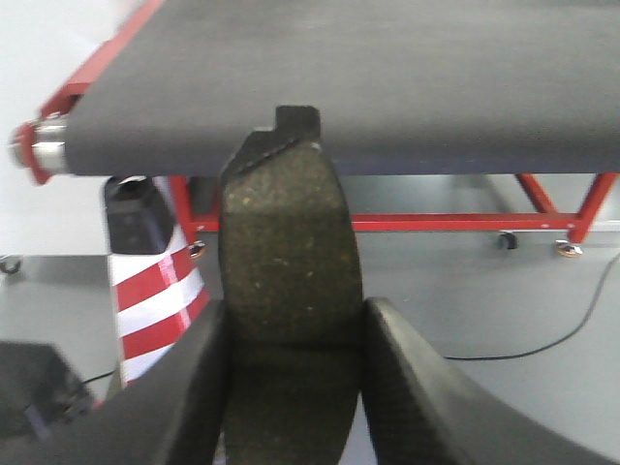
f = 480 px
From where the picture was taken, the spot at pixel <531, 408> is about 1159 mm away.
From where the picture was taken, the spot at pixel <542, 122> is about 700 mm away.
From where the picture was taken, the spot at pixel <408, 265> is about 1560 mm away.
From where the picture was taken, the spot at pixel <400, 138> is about 691 mm away.
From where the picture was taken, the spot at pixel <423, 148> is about 690 mm away.
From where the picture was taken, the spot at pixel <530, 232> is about 1669 mm away.
